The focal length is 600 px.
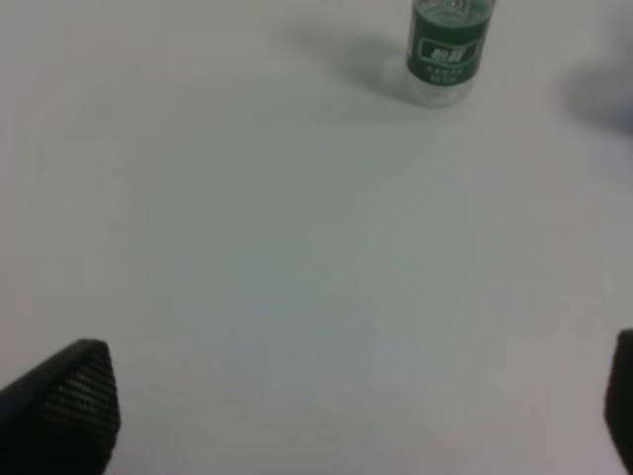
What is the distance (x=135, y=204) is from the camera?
1.345 ft

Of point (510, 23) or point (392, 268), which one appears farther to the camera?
point (510, 23)

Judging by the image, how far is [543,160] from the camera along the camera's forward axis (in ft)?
1.436

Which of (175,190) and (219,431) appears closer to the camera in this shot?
(219,431)

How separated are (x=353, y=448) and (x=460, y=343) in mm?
88

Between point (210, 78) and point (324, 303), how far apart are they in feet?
0.760

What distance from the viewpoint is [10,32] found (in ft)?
1.724

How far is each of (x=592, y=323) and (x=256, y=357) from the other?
0.649 feet

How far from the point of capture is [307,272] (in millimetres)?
377

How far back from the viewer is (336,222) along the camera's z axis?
15.81 inches

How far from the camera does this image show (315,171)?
43.0 centimetres

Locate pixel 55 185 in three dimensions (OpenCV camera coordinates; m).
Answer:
(-0.184, -0.039, 0.419)

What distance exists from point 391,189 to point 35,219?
0.240 meters

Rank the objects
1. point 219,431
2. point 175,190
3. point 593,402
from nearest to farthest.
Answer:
point 593,402 → point 219,431 → point 175,190

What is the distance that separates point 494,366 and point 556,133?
0.680 ft

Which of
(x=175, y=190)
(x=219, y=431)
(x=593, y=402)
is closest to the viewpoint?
(x=593, y=402)

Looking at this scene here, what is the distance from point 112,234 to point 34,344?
8.5 cm

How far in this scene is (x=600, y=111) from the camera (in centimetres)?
47.0

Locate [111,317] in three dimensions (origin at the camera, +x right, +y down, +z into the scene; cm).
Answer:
(-12.4, 4.5, 35.6)

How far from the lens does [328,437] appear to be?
312 millimetres

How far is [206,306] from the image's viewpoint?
0.361 m

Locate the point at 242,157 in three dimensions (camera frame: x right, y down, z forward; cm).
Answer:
(-5.8, -6.1, 43.7)
